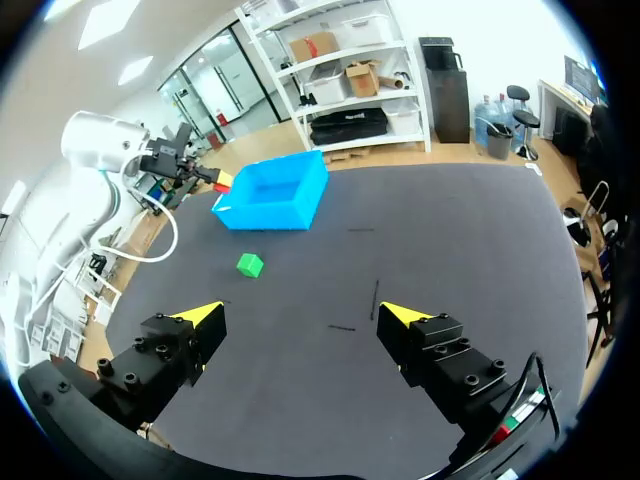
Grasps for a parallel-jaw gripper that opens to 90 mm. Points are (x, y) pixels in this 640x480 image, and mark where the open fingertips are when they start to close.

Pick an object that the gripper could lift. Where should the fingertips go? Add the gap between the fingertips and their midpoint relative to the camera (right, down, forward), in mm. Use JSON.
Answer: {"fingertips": [[245, 279], [260, 256]], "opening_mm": 51, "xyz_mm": [-100, 63, 370]}

